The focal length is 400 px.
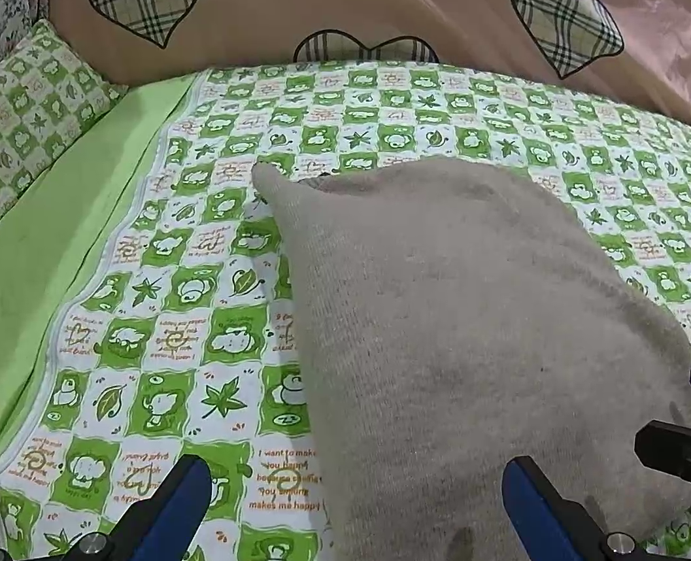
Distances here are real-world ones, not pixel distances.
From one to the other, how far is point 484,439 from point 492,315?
0.064 meters

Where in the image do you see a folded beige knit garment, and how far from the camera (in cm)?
(467, 354), 16.7 cm

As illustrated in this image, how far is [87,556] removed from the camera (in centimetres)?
5.7

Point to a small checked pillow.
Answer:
(4, 125)

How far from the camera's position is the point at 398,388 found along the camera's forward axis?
15.3 cm

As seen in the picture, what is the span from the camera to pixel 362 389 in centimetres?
15.5

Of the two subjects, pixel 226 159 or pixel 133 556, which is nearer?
pixel 133 556

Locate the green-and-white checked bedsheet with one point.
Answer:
(182, 314)

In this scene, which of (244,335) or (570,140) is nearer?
(244,335)

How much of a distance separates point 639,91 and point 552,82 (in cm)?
17.1

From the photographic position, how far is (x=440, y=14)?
0.474 meters

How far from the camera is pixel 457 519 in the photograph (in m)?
0.125

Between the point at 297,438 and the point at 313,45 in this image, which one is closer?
the point at 297,438

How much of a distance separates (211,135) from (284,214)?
10.08 inches

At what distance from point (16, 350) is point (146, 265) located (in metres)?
0.134

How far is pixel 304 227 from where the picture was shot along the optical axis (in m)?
0.228

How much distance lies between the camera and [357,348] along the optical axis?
0.547 ft

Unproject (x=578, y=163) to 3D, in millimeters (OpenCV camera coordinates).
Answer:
(269, -149, 408)

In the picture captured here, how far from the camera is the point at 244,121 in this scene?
1.457 feet

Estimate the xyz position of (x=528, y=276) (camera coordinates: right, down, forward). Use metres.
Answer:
(0.104, -0.005, 0.216)
